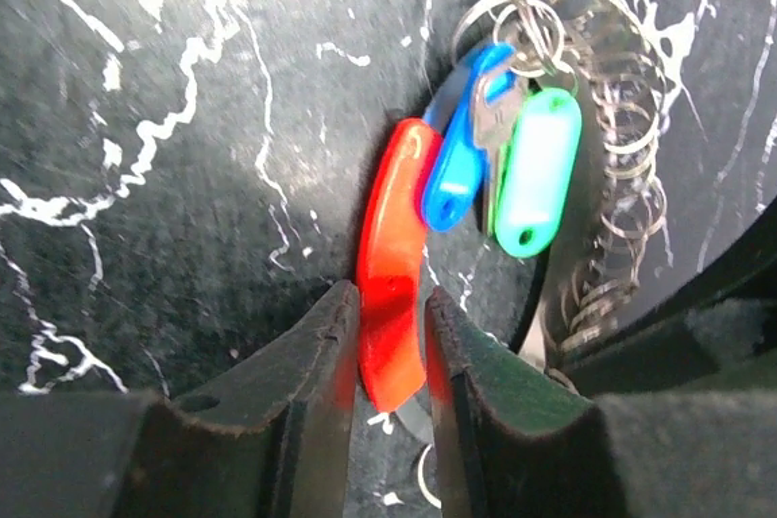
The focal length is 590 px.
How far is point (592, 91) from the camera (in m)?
0.177
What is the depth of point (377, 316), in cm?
15.1
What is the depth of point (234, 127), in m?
0.122
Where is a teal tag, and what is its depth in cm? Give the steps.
Location: (545, 136)
Opposite edges: (517, 257), (556, 89)
Size in the image = sqrt((556 - 517)^2 + (257 - 89)^2) = 172 px
True size: about 4.9 cm
Depth = focal length * true size / size in the image = 590 * 4.9 / 172 = 16.8 cm
